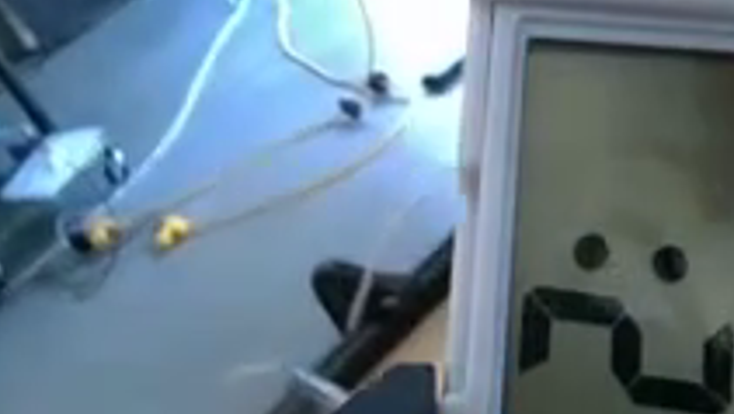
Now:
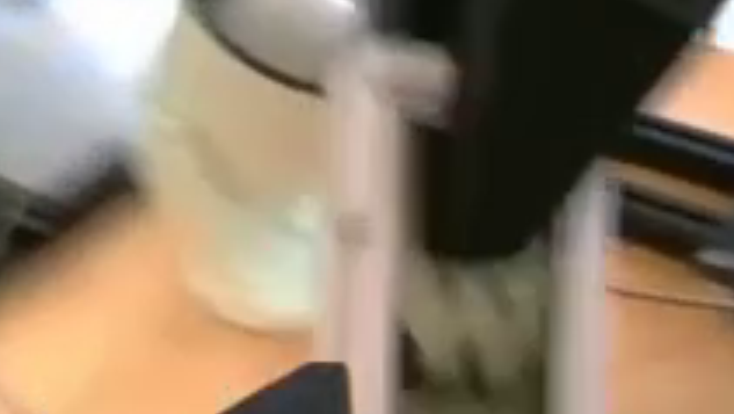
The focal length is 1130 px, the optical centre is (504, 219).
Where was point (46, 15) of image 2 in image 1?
[382, 132]
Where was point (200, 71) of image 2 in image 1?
hidden
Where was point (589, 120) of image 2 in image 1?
moved
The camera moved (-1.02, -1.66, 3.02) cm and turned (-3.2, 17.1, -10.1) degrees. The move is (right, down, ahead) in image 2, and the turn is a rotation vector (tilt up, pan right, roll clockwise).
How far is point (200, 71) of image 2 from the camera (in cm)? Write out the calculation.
Same point in image 1: hidden, so can't triangulate
Depth by eye ~ 42.2 cm
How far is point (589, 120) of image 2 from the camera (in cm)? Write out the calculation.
Same point in image 1: it moved, so can't triangulate
Depth by eye ~ 13.7 cm
